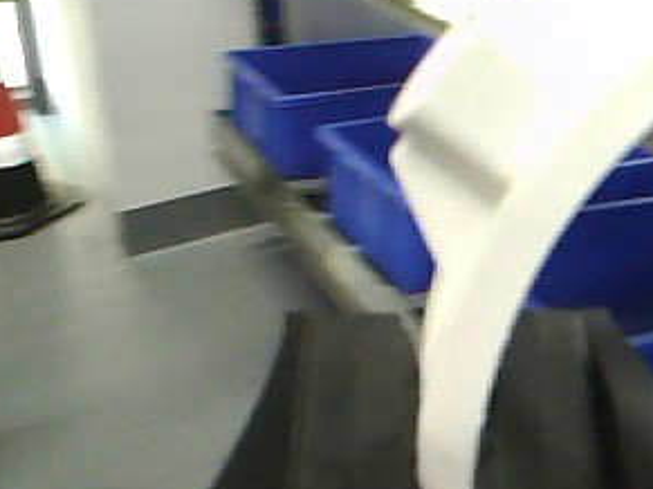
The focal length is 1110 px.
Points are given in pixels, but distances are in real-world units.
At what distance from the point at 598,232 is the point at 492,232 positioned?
4.710 feet

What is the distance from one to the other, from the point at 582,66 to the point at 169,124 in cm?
252.3

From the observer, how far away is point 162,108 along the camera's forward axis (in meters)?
2.546

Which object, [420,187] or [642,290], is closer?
[420,187]

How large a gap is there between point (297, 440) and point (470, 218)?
24 millimetres

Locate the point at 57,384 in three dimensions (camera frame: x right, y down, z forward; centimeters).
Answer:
(-55.9, 28.7, 248.2)

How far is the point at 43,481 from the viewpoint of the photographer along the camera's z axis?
2.209 m

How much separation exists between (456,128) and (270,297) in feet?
8.491

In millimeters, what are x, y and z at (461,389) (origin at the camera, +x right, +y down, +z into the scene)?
(11, 12, 94)

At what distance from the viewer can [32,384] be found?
249.5 cm

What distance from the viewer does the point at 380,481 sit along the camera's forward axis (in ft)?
0.285

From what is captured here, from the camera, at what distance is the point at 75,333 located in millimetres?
2671

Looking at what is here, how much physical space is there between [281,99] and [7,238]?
53.16 inches

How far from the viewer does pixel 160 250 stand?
115.45 inches

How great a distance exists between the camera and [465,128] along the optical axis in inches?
3.89

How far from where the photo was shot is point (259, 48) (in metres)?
2.402

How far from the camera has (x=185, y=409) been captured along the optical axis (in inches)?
92.42

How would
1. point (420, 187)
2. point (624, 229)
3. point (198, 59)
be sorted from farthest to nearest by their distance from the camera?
point (198, 59) > point (624, 229) > point (420, 187)

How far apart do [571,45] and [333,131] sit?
1.841 metres

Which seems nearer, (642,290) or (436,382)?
(436,382)

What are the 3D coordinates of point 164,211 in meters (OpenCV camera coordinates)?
(-0.396, -0.084, 2.820)

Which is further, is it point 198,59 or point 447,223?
point 198,59

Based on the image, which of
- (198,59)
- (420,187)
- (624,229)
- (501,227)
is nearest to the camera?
(501,227)
